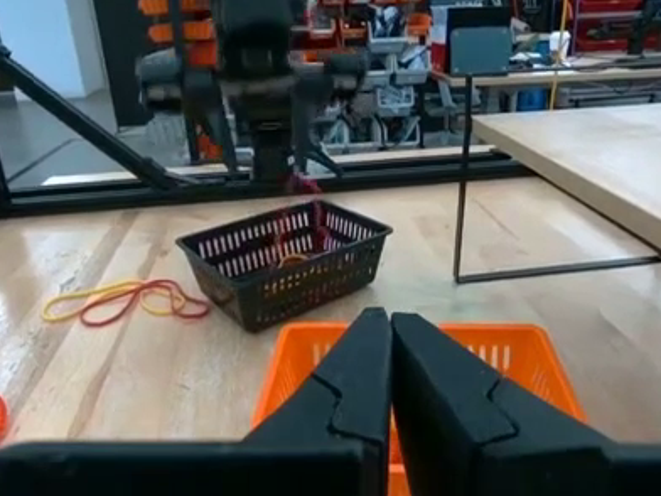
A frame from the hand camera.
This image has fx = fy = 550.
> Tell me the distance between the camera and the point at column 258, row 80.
438 mm
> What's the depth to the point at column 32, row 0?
3600 mm
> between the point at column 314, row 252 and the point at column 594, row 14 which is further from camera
the point at column 594, row 14
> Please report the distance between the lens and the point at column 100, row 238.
618 mm
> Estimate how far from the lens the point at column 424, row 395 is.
75 mm
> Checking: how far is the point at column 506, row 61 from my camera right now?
2241 mm
